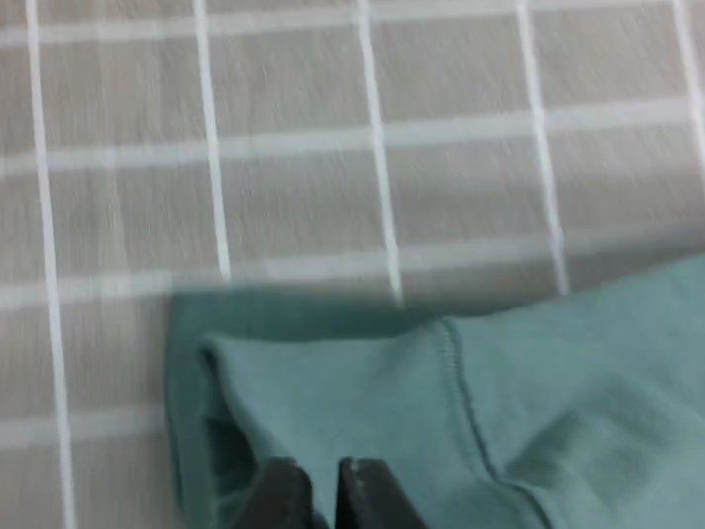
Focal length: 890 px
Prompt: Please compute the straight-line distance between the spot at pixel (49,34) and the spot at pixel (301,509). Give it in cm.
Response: 19.7 centimetres.

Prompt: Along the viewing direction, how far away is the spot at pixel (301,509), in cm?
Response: 9.7 centimetres.

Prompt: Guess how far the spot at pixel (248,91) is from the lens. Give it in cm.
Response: 25.4 centimetres.

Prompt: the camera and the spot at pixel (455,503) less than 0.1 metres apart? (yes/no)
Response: No.

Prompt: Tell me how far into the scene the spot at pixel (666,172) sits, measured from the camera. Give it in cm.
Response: 26.3 centimetres.

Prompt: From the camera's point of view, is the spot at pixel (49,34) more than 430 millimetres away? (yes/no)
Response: No.

